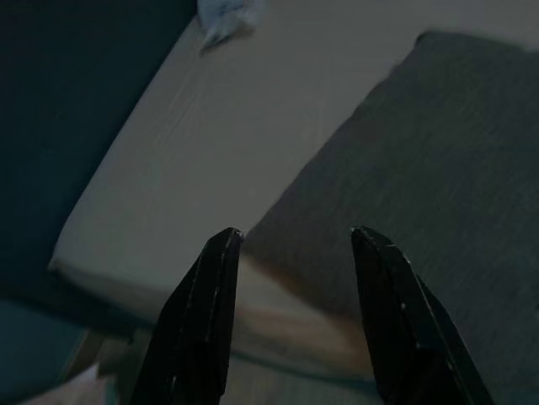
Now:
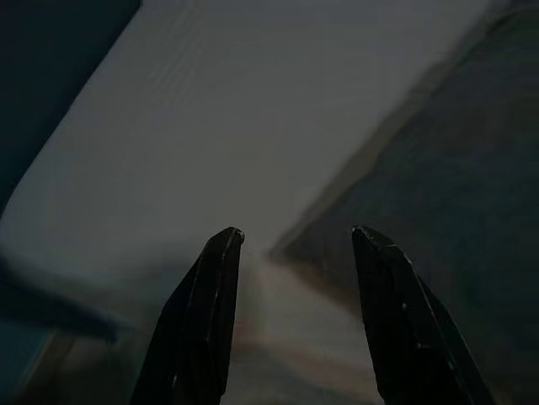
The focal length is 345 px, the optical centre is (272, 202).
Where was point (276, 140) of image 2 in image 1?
[247, 175]
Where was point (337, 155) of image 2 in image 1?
[285, 185]
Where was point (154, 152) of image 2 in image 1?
[166, 184]
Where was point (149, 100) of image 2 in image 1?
[162, 146]
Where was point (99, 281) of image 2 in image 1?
[131, 270]
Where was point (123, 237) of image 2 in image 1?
[146, 242]
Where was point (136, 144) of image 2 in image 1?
[154, 179]
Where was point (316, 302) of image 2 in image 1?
[263, 277]
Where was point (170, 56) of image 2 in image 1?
[177, 112]
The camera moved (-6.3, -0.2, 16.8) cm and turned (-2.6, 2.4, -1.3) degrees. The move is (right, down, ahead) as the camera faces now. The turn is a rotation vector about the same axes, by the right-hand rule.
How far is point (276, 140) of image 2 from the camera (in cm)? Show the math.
Match in image 1: (247, 175)
Lens distortion: small
With the camera's turn undone = (247, 175) rotated by (2.6, -2.4, 1.3) degrees = (233, 158)
Shift in x = 233 - 276 = -43 px
Pixels from centre = 233 - 272 = -39 px
Depth = (focal length · move right - pixels from centre · move ahead) / shift = (345 · (-6.3) - (-39) · 16.8) / (-43) = (-2173.5 - (-655.2)) / (-43) = -1518.3 / (-43) = 35.3 cm
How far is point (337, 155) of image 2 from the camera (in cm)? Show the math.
Match in image 1: (285, 185)
Lens distortion: small
With the camera's turn undone = (285, 185) rotated by (2.6, -2.4, 1.3) degrees = (271, 169)
Shift in x = 271 - 337 = -66 px
Pixels from centre = 271 - 272 = -1 px
Depth = (focal length · move right - pixels from centre · move ahead) / shift = (345 · (-6.3) - (-1) · 16.8) / (-66) = (-2173.5 - (-16.8)) / (-66) = -2156.7 / (-66) = 32.7 cm
